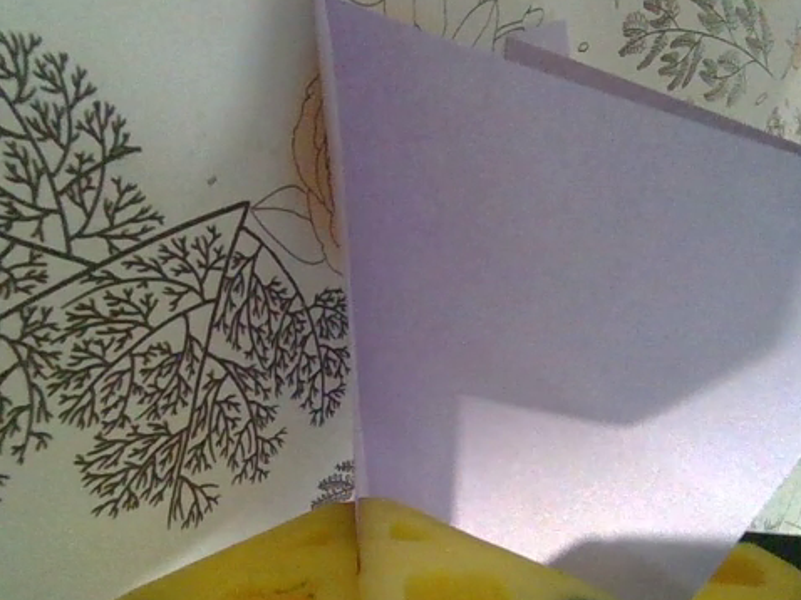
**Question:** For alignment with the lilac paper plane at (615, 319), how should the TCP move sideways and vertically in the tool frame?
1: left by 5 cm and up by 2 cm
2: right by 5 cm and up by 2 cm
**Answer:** 2

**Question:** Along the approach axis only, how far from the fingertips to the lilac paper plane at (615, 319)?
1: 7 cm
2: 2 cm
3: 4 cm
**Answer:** 3

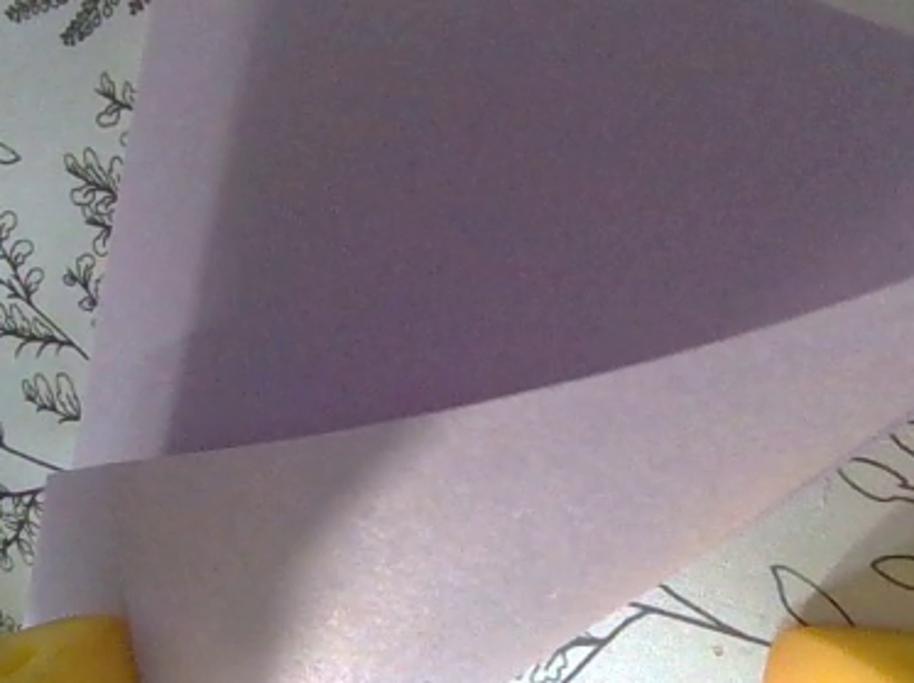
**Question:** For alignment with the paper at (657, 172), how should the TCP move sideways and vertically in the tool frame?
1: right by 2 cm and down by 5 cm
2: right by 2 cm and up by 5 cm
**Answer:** 2

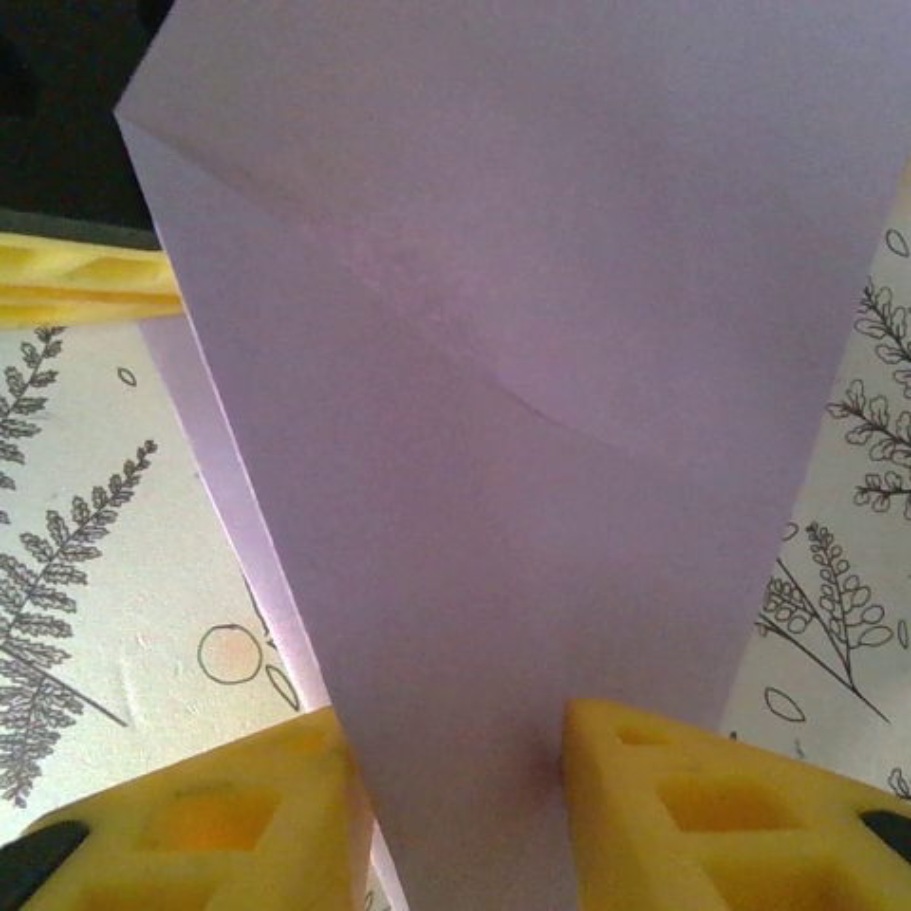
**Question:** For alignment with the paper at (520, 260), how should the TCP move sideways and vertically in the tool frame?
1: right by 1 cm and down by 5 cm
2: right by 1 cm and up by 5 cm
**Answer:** 2

